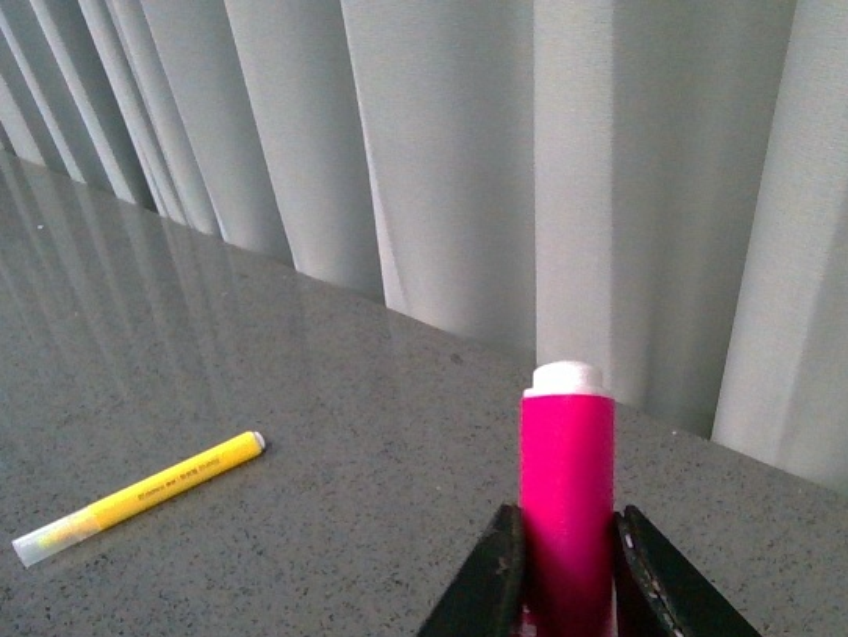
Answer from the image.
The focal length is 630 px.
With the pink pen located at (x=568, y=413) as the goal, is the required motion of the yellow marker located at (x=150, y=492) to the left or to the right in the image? right
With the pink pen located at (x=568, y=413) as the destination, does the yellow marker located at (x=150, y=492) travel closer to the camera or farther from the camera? closer
